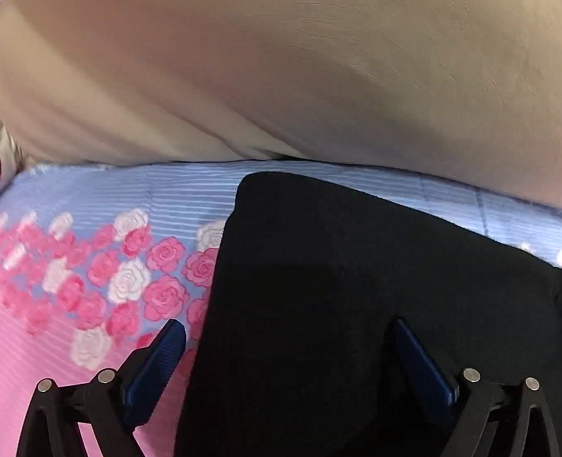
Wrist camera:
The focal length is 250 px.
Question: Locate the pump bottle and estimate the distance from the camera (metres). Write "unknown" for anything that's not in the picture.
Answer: unknown

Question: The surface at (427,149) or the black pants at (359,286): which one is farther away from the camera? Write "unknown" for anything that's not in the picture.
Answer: the surface at (427,149)

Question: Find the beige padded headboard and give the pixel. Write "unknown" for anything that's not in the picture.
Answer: (285,76)

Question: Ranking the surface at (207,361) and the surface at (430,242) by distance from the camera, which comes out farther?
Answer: the surface at (430,242)

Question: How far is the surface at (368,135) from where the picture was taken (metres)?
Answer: 0.172 m

